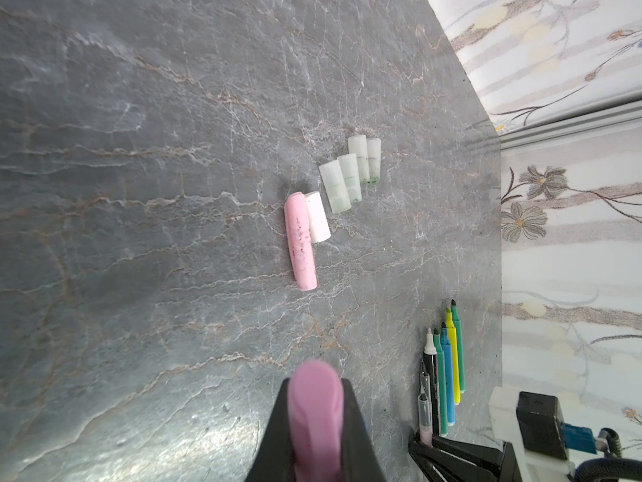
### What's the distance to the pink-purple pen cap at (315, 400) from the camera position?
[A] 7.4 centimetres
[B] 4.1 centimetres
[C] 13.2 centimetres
A

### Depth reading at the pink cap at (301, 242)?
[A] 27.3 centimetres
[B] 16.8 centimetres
B

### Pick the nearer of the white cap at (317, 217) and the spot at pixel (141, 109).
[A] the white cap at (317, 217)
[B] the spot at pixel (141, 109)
B

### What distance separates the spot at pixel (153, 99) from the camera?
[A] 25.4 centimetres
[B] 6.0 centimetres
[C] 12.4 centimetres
C

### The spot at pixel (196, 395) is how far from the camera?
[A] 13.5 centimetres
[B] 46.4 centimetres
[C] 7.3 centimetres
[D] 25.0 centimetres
A

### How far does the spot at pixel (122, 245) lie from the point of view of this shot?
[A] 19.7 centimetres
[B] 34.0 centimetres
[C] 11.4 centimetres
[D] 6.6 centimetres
C

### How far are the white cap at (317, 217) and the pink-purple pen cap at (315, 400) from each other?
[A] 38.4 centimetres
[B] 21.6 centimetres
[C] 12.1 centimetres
C

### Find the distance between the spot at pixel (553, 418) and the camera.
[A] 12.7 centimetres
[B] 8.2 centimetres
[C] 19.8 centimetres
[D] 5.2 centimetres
C

